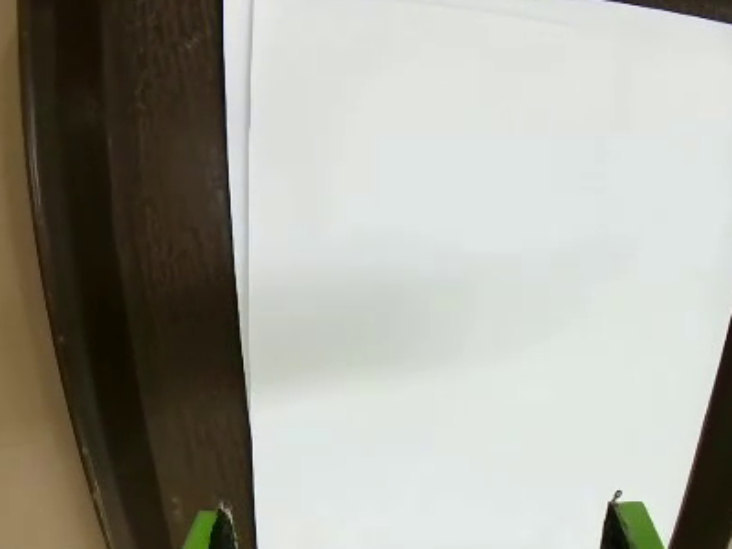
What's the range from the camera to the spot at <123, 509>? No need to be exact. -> 19 cm
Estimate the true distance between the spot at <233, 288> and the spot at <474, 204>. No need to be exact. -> 8 cm
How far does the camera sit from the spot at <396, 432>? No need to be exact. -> 23 cm
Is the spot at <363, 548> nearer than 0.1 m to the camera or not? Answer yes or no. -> no
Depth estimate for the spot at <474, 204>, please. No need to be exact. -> 21 cm
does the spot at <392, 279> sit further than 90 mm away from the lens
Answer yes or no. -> yes
